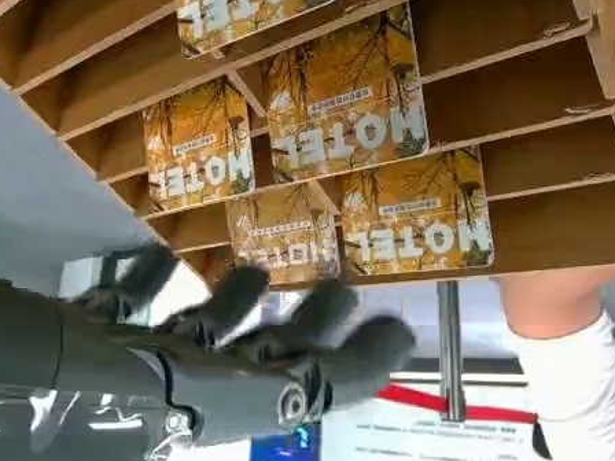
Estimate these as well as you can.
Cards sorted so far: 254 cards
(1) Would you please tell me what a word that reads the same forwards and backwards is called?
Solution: A palindrome
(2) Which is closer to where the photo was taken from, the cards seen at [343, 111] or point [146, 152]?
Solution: It's the cards seen at [343, 111].
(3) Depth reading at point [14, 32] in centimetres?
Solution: The camera is 21.4 cm from point [14, 32].
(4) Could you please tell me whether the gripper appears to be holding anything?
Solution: No, the dark robotic fingers appear to be empty.
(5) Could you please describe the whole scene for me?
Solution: The view looks upside down, with several orange cards printed with trees and the word "MOTEL" or "HOTEL" lying on a brown slatted surface. A dark robotic hand is blurred in the lower left, and part of a person's arm or leg with a white covering is at the right. Behind them are a metal pole, a red strip and a white panel with printed text.
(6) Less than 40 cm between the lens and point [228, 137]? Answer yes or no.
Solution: Yes
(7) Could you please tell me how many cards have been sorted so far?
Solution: 254 cards
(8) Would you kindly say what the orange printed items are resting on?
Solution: They are resting on a brown slatted surface.
